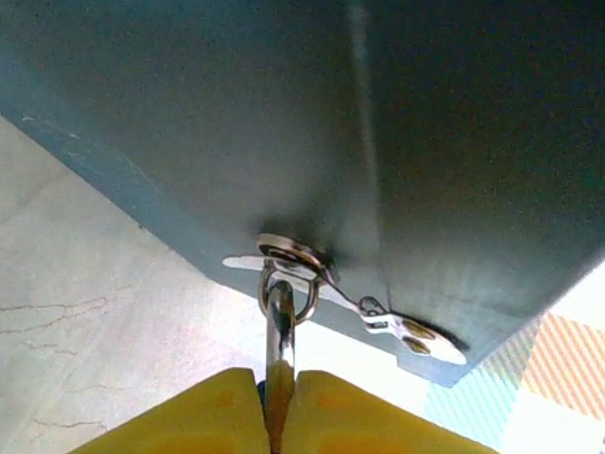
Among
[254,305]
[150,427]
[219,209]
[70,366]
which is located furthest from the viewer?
[254,305]

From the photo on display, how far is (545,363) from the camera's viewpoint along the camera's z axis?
2.030 ft

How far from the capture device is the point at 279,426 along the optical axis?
0.241 ft

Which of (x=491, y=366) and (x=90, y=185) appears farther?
(x=491, y=366)

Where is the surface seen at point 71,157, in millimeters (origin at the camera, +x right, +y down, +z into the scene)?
(-37, -11, 88)

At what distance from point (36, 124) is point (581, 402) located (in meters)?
0.653

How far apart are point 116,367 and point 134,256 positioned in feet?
0.095

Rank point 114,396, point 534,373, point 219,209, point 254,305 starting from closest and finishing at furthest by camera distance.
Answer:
1. point 219,209
2. point 114,396
3. point 254,305
4. point 534,373

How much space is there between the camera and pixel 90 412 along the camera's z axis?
0.129m

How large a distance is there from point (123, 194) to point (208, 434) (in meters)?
0.048

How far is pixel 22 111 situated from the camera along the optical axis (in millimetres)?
75

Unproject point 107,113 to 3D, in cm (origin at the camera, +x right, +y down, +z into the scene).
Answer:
(-2.4, -1.4, 6.8)

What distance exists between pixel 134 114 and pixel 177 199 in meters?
0.031

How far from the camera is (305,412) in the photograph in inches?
3.00

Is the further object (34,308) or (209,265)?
(209,265)

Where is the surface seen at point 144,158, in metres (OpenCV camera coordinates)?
(-0.023, -0.010, 0.079)

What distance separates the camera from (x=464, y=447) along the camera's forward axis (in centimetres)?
6.9

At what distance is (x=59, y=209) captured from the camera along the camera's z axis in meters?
0.096

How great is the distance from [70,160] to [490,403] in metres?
0.623

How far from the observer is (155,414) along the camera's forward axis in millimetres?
75

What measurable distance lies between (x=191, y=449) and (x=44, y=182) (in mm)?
50

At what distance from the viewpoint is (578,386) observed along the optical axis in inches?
24.00

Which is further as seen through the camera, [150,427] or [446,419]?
[446,419]
